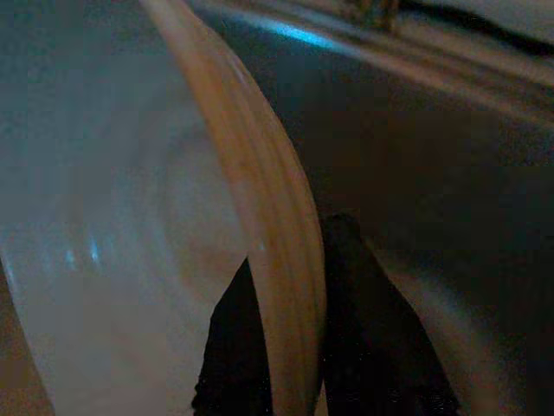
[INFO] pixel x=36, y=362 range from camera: 16cm
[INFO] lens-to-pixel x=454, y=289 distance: 29cm
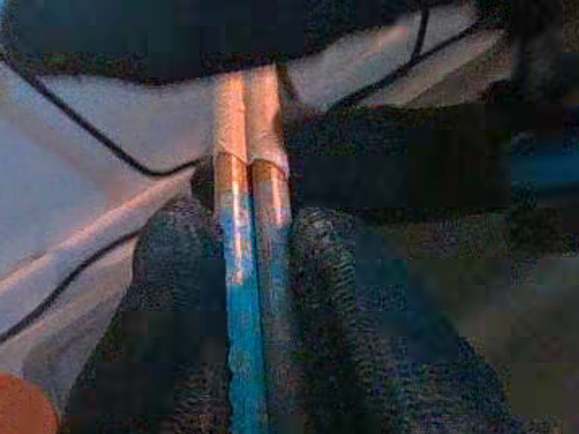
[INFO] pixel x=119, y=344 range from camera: 7cm
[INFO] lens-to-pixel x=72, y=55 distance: 10cm
